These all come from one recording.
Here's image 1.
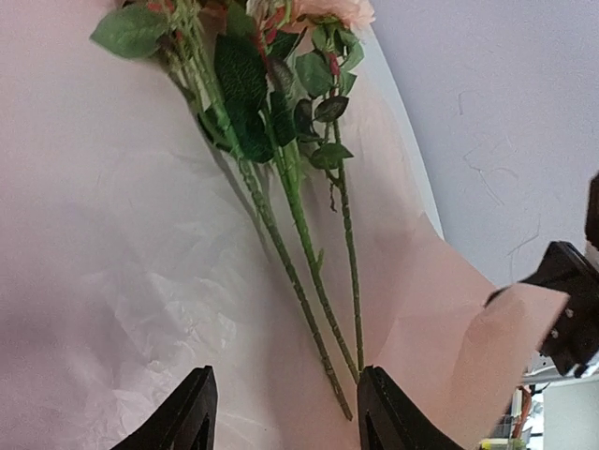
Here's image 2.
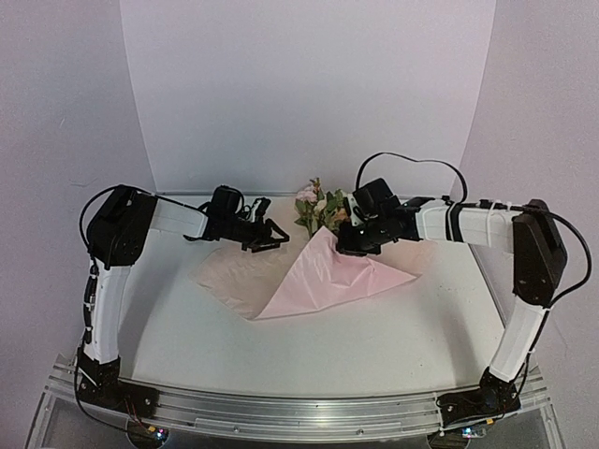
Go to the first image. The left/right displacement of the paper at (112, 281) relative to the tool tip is 7.2 cm to the left.
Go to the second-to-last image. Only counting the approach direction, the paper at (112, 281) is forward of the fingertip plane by 2.9 cm.
